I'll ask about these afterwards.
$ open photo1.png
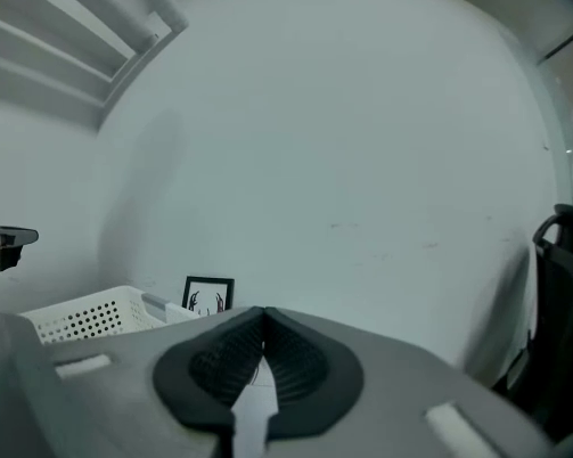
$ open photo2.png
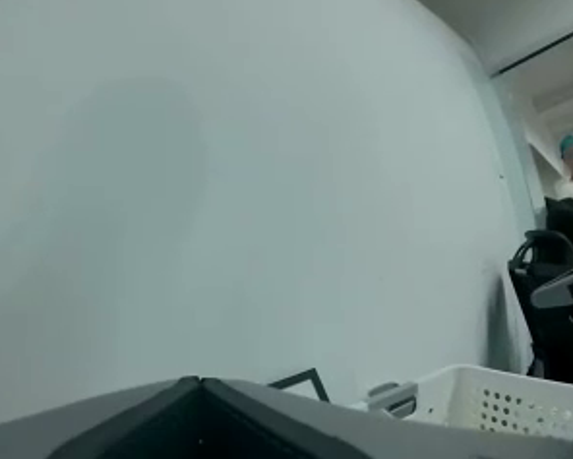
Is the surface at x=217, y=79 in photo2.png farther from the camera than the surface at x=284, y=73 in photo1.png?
yes
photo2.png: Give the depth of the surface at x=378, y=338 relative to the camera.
approximately 27 in
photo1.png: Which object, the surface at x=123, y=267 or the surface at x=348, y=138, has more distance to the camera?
the surface at x=123, y=267
